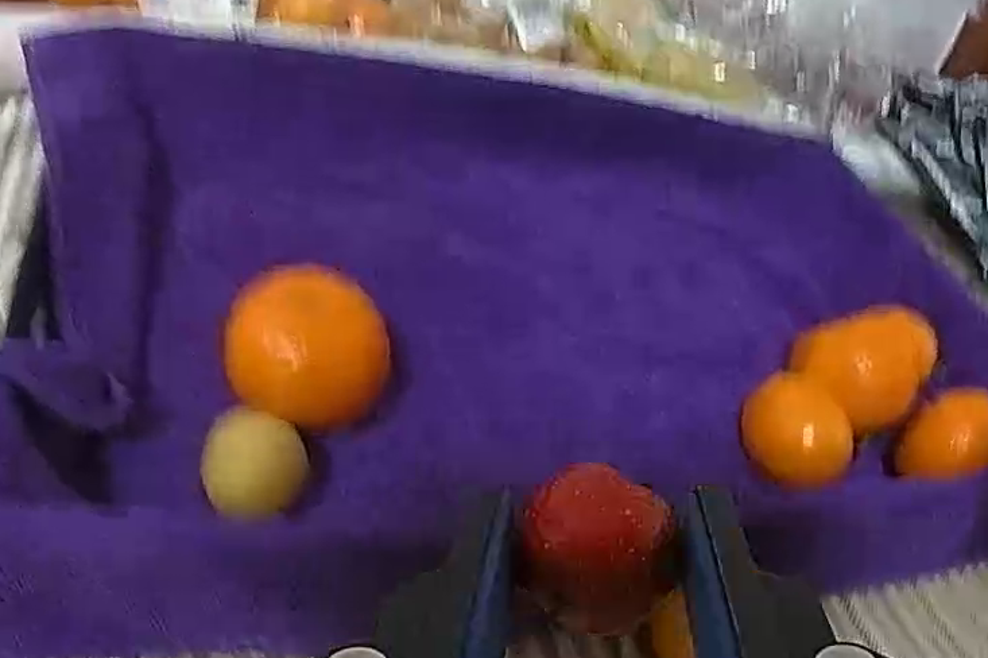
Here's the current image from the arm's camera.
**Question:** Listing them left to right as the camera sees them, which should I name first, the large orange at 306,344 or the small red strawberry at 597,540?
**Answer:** the large orange

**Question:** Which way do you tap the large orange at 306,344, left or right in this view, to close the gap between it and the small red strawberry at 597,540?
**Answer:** right

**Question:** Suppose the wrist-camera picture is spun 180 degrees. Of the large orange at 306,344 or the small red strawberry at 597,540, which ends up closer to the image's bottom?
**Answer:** the large orange

